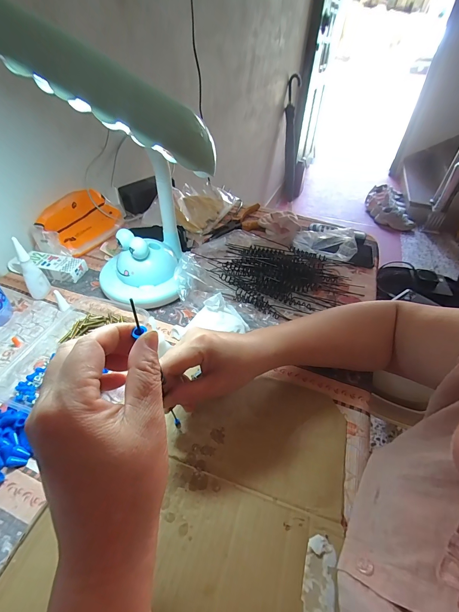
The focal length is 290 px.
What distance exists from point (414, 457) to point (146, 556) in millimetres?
226

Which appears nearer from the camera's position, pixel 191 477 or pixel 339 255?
pixel 191 477

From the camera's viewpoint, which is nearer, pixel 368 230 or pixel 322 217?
pixel 368 230

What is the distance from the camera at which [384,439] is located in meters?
1.066

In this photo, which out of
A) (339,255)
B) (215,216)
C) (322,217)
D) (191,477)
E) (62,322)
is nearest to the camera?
(191,477)

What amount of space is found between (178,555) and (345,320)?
0.280 m

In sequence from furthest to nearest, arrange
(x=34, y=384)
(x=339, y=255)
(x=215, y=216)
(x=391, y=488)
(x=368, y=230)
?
1. (x=368, y=230)
2. (x=215, y=216)
3. (x=339, y=255)
4. (x=34, y=384)
5. (x=391, y=488)

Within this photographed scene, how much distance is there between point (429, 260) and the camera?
211.9 centimetres

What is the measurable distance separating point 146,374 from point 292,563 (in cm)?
20.6

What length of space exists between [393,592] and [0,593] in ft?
0.930

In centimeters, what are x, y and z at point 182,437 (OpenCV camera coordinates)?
(-4.9, 13.8, 30.2)

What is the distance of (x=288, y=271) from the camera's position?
477mm

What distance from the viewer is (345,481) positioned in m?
0.282

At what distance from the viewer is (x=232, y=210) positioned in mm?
704

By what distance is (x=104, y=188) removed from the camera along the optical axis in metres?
0.651

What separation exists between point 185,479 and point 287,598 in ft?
0.383

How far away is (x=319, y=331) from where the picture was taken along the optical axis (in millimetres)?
325

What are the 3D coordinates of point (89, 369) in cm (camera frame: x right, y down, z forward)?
(-7.2, 3.3, 14.9)

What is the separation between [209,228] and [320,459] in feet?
1.547

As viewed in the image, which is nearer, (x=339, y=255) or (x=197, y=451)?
(x=197, y=451)

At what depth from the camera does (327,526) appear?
0.829 ft

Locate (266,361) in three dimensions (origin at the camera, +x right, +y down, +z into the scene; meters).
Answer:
(0.037, 0.055, 0.286)

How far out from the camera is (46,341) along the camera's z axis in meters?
0.385
